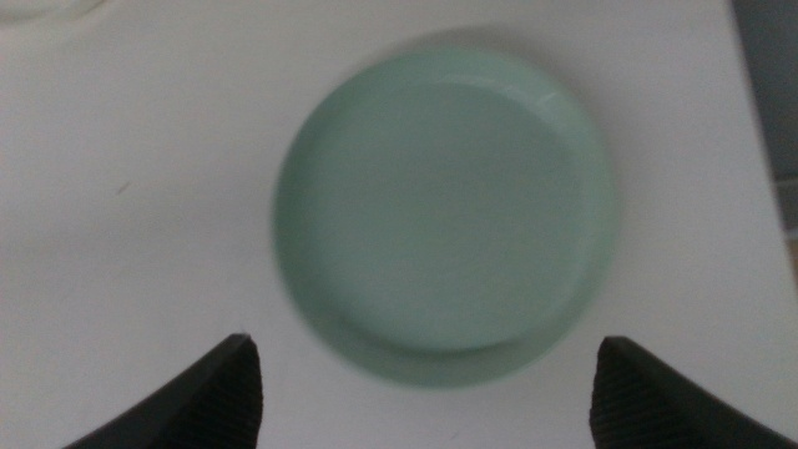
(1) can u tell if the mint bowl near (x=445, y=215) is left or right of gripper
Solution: Right.
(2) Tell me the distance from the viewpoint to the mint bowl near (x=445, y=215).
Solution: 32.2 centimeters.
